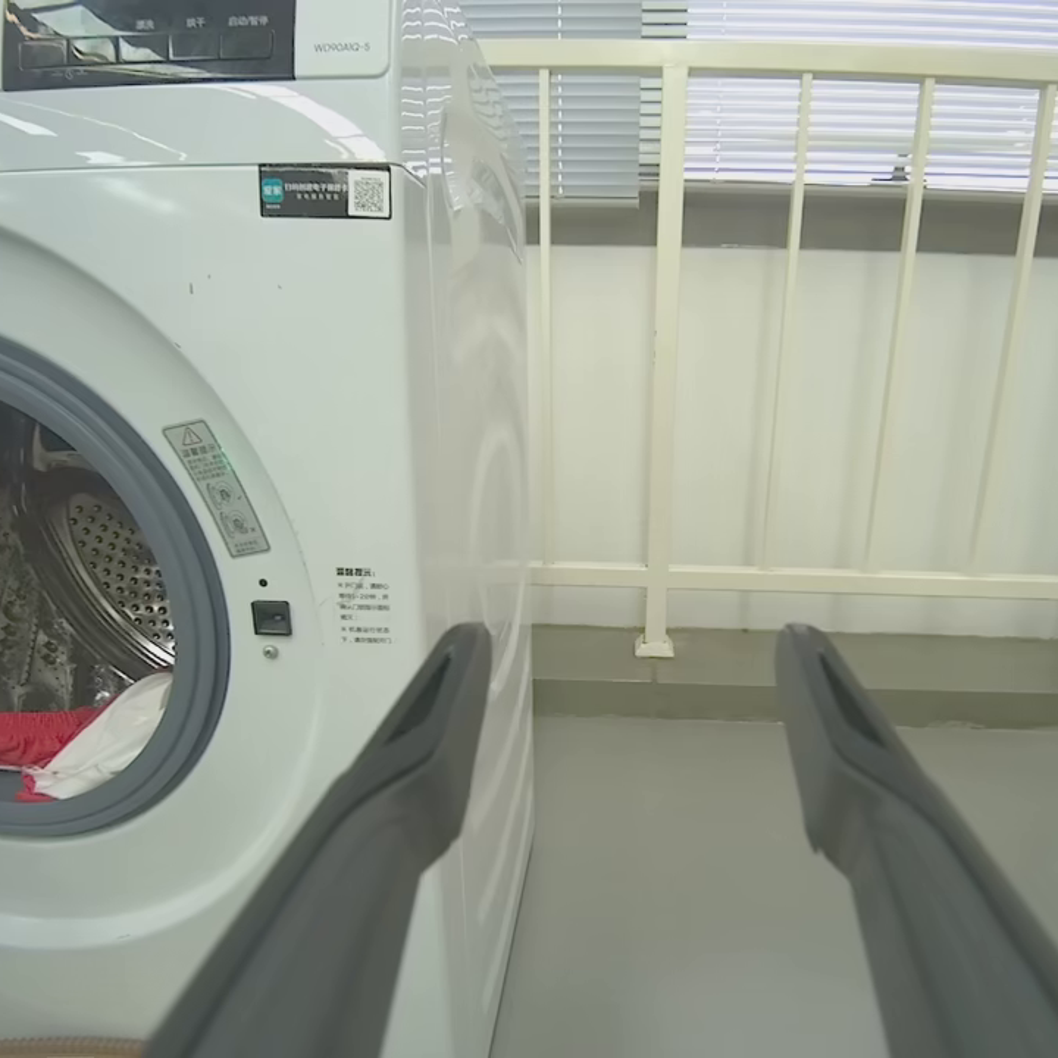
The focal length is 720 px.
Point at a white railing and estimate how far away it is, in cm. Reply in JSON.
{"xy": [666, 60], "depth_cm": 112.1}
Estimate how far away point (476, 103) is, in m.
0.495
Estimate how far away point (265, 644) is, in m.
0.450
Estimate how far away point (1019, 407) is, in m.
1.435
